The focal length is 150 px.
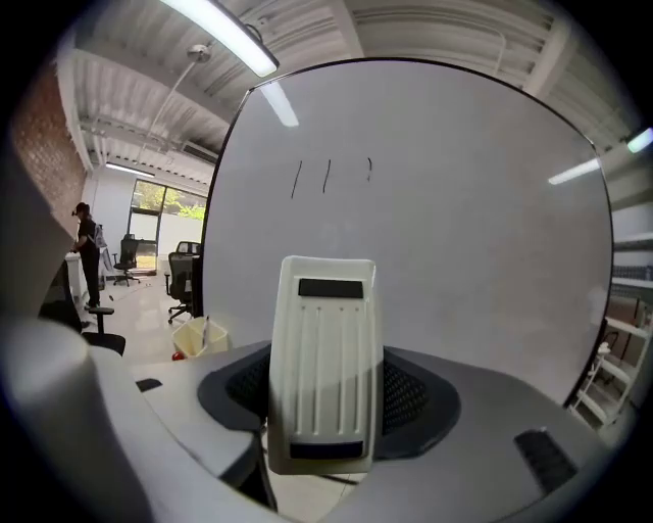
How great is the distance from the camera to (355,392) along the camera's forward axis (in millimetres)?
71

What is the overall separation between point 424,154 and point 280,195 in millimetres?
258

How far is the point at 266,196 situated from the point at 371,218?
0.671 ft

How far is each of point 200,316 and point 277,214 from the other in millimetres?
373

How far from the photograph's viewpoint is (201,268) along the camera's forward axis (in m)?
0.344

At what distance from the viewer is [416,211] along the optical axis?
199 millimetres

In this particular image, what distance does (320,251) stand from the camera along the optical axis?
24.5 centimetres

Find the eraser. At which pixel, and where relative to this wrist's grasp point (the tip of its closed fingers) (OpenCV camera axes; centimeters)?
(324, 363), offset (0.5, 0.3, -2.9)

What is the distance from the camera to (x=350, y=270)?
9.6 centimetres

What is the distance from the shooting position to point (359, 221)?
0.740 ft

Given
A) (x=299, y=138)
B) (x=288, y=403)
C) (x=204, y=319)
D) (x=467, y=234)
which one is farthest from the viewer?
(x=204, y=319)

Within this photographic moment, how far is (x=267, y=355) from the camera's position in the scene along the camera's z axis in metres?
0.080

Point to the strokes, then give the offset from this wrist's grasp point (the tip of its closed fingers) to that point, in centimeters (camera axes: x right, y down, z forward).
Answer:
[327, 177], offset (0.5, -19.6, 13.4)

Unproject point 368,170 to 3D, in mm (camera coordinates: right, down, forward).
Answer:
(64, -146, 219)

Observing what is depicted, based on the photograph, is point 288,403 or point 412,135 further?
point 412,135

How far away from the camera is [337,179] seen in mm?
235

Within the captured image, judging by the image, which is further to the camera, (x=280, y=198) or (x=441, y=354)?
(x=280, y=198)

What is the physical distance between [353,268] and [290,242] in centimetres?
18.9

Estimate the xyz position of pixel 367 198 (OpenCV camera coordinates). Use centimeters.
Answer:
(6.0, -9.6, 22.1)
